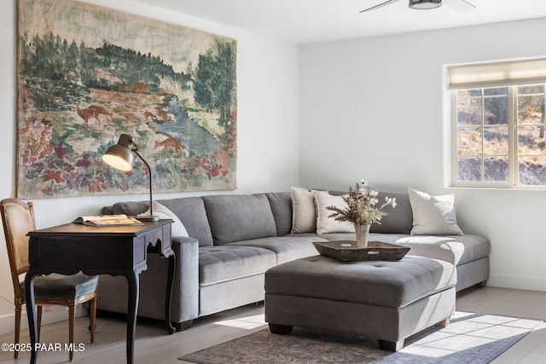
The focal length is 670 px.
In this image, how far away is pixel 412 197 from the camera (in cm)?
642

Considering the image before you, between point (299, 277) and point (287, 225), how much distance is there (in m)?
2.30

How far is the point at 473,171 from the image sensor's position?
669 cm

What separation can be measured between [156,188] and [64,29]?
1.50 m

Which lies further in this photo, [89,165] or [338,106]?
[338,106]

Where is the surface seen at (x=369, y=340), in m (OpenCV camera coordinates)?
(0.62, 1.01, 4.28)

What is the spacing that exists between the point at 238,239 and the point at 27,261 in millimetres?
2254

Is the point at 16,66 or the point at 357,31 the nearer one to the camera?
the point at 16,66

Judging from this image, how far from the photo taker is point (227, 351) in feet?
13.2

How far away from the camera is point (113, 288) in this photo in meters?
4.91

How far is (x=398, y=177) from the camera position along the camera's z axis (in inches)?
275

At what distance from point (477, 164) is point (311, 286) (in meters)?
3.10

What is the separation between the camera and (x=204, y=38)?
6219 millimetres

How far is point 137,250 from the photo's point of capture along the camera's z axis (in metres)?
3.54

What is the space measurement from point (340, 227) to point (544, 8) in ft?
8.72

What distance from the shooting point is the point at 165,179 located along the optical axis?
5.76 m

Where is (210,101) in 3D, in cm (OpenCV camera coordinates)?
(-59, -75, 629)

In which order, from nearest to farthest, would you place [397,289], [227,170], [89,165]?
[397,289]
[89,165]
[227,170]

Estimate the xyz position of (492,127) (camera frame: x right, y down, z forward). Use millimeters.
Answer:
(2151, -535, 6570)

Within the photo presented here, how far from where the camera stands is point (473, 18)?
6.20 metres

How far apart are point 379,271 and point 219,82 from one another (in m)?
2.94

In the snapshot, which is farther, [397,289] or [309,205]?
[309,205]

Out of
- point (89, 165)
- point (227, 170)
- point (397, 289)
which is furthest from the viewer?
point (227, 170)
